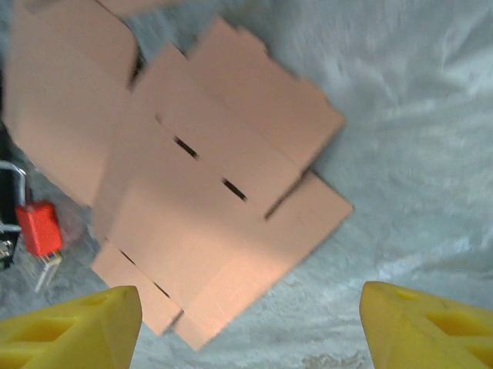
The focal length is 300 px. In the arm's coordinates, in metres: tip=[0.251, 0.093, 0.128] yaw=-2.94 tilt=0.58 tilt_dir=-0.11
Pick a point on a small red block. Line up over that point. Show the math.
Small red block: pixel (38, 222)
Going straight down, the gripper lands at: (344, 200)
Offset right in the picture ≈ -0.339 m
Offset up in the picture ≈ -0.072 m
Picture right, in the arm's axes = (cos(yaw), sin(yaw)) = (cos(-2.94), sin(-2.94)) = (-0.980, -0.200)
Picture up, in the arm's axes = (-sin(yaw), cos(yaw)) = (0.200, -0.980)
Move = offset right × picture right + offset up × picture up = -0.339 × (-0.980, -0.200) + (-0.072) × (0.200, -0.980) = (0.318, 0.138) m
Target = tip + move = (0.251, 0.093) + (0.318, 0.138) = (0.569, 0.231) m
Length of the move = √(0.318² + 0.138²) = 0.347 m
Lined up already (within 0.02 m)? 0.347 ≥ 0.02, so no
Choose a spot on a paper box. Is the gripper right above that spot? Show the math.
Paper box: pixel (189, 155)
Going straight down, the gripper lands at: (344, 200)
Offset right in the picture ≈ -0.106 m
Offset up in the picture ≈ 0.023 m
Picture right, in the arm's axes = (cos(yaw), sin(yaw)) = (cos(-2.94), sin(-2.94)) = (-0.980, -0.200)
Picture up, in the arm's axes = (-sin(yaw), cos(yaw)) = (0.200, -0.980)
Move = offset right × picture right + offset up × picture up = -0.106 × (-0.980, -0.200) + 0.023 × (0.200, -0.980) = (0.108, -0.001) m
Target = tip + move = (0.251, 0.093) + (0.108, -0.001) = (0.359, 0.092) m
Length of the move = √(0.108² + (-0.001)²) = 0.108 m
Lined up (within 0.02 m)? 0.108 ≥ 0.02, so no
